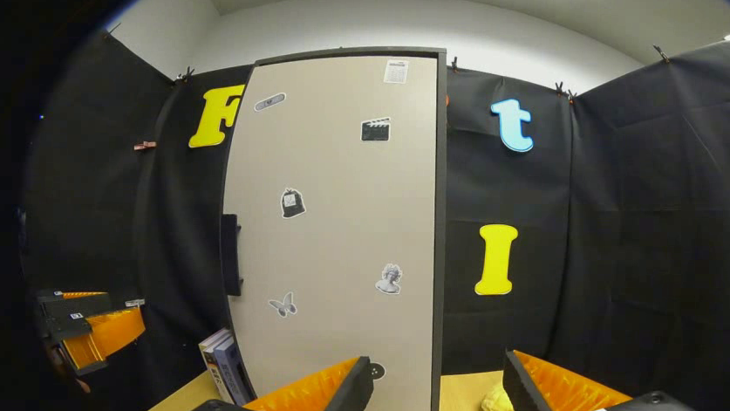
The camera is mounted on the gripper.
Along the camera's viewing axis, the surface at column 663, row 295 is 13.3 inches out.
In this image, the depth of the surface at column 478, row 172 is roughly 32.6 inches.
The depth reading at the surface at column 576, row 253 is 28.5 inches.
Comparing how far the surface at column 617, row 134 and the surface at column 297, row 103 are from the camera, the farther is the surface at column 617, row 134.
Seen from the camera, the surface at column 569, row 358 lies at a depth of 24.4 inches.
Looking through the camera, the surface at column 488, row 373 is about 23.8 inches away.
